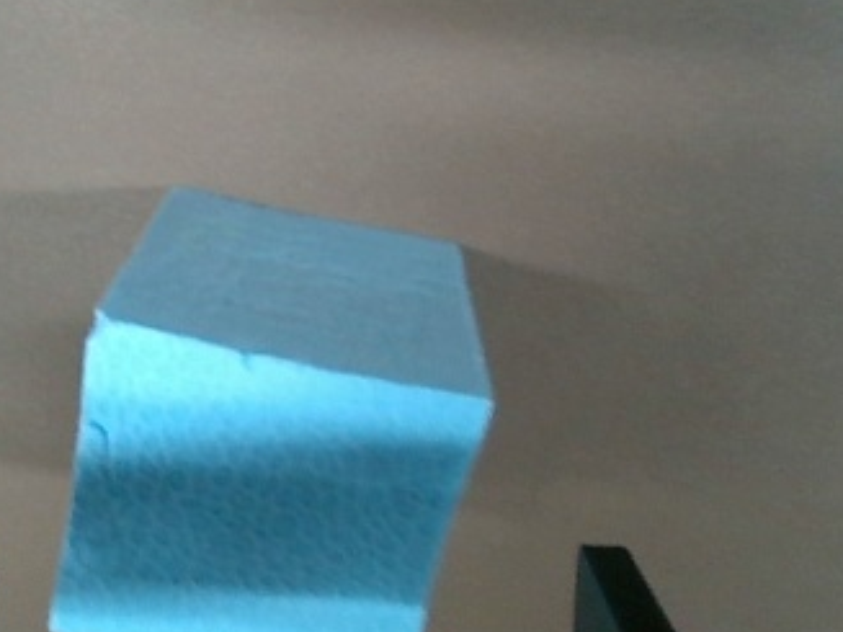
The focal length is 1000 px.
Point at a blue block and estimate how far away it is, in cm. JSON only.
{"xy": [277, 447], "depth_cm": 14.1}
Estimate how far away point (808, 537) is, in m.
0.22
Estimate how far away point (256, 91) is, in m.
0.19
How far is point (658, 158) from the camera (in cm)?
19.2
